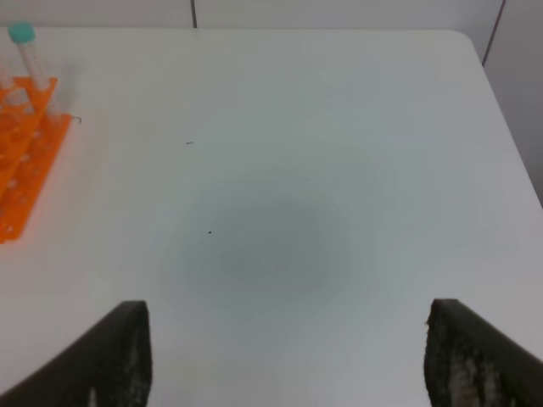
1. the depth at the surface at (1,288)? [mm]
427 mm
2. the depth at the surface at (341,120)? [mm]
584 mm
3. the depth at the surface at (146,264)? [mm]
447 mm
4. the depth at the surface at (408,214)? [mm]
492 mm
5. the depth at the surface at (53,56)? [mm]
651 mm
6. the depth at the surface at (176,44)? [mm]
680 mm
